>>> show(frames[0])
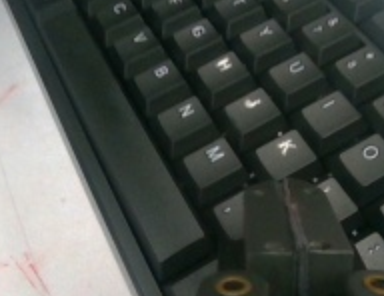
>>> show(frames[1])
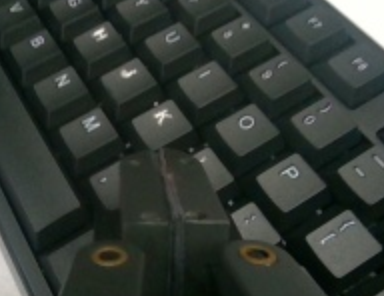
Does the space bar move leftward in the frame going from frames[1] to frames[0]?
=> no
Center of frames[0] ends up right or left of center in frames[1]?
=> left
